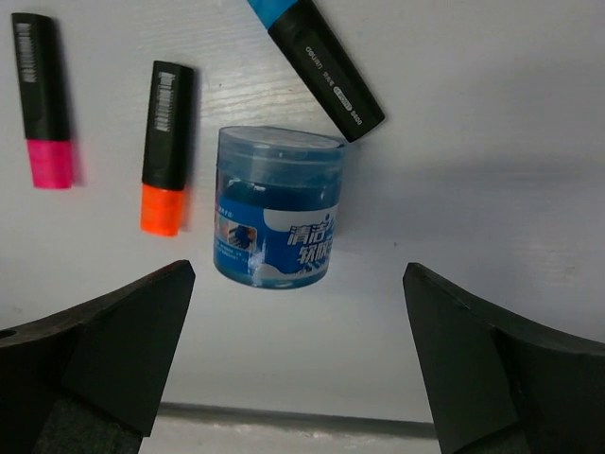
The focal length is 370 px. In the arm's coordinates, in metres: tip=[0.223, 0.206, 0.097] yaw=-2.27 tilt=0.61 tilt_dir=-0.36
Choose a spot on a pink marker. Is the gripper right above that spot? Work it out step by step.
Pink marker: at (39, 99)
Where the gripper would land: (312, 247)
Gap right in the image ≈ -0.181 m
Gap up in the image ≈ 0.069 m
Image right, in the arm's axes = (cos(yaw), sin(yaw)) = (cos(-2.27), sin(-2.27)) = (-0.644, -0.765)
Image up, in the arm's axes = (-sin(yaw), cos(yaw)) = (0.765, -0.644)
Move = gap right · image right + gap up · image up = -0.181 · (-0.644, -0.765) + 0.069 · (0.765, -0.644) = (0.169, 0.094) m
New position = tip + move = (0.223, 0.206) + (0.169, 0.094) = (0.392, 0.300) m
Distance to move = √(0.169² + 0.094²) = 0.193 m
Lined up (within 0.02 m)? 0.193 ≥ 0.02, so no
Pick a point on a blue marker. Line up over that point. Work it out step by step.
Blue marker: at (317, 64)
Where the gripper would land: (312, 247)
Gap right in the image ≈ -0.007 m
Gap up in the image ≈ 0.084 m
Image right, in the arm's axes = (cos(yaw), sin(yaw)) = (cos(-2.27), sin(-2.27)) = (-0.644, -0.765)
Image up, in the arm's axes = (-sin(yaw), cos(yaw)) = (0.765, -0.644)
Move = gap right · image right + gap up · image up = -0.007 · (-0.644, -0.765) + 0.084 · (0.765, -0.644) = (0.069, -0.049) m
New position = tip + move = (0.223, 0.206) + (0.069, -0.049) = (0.292, 0.157) m
Distance to move = √(0.069² + (-0.049)²) = 0.085 m
Lined up to begin with (within 0.02 m)? 0.085 ≥ 0.02, so no
